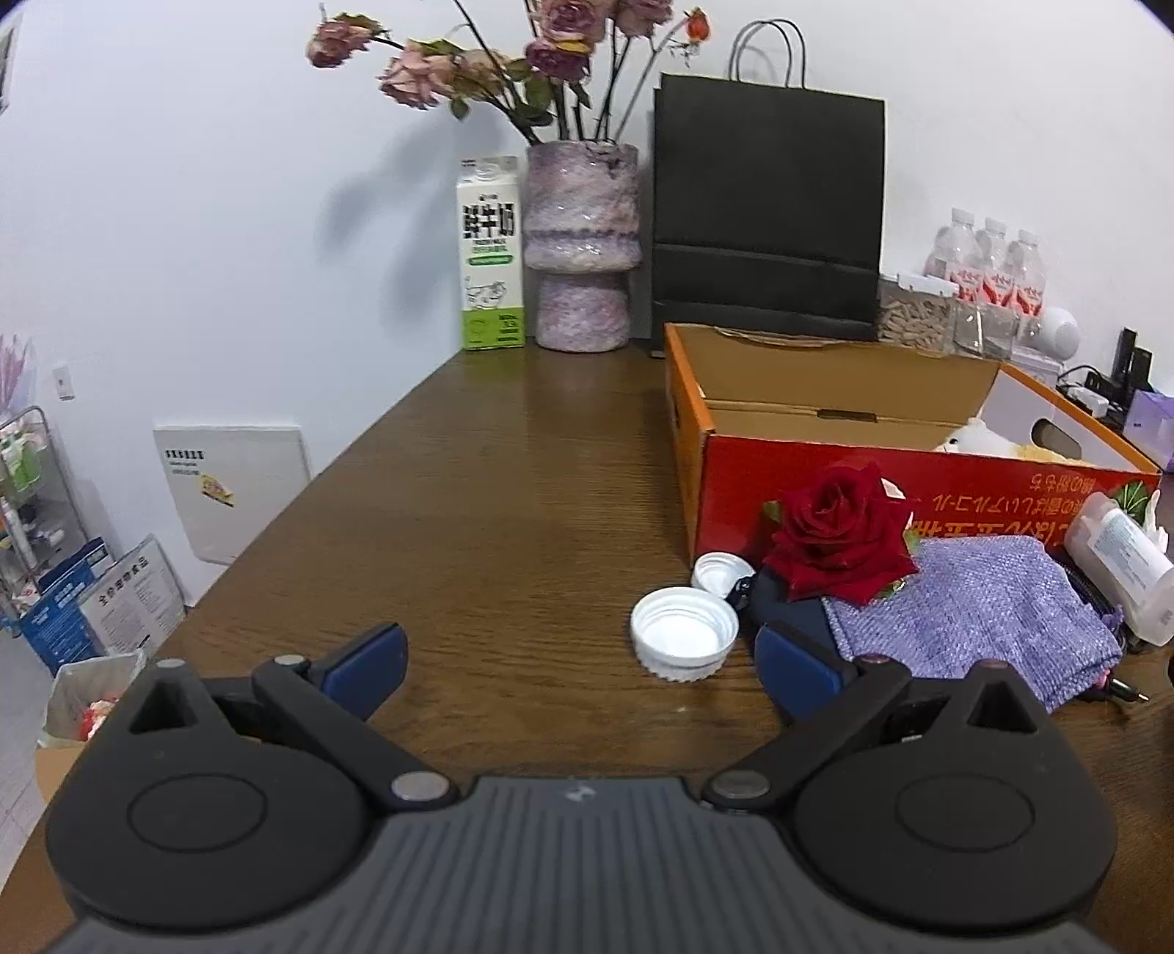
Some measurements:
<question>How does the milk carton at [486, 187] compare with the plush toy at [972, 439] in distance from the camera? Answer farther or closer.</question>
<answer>farther</answer>
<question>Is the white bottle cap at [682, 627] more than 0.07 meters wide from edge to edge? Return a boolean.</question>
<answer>false</answer>
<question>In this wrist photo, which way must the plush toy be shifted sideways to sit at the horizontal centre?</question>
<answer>left</answer>
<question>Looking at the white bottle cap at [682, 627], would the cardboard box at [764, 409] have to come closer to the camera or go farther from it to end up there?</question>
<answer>closer</answer>
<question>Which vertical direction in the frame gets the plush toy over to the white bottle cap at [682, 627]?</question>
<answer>down</answer>
